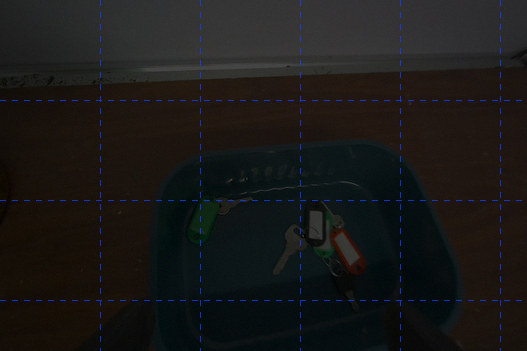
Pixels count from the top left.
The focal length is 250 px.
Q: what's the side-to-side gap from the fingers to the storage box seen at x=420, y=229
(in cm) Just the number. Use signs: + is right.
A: 16
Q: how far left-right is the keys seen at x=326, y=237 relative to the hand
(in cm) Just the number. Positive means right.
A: 7
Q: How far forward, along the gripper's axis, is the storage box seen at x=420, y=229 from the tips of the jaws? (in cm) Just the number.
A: 13
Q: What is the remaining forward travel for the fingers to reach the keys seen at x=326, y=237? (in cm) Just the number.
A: 14
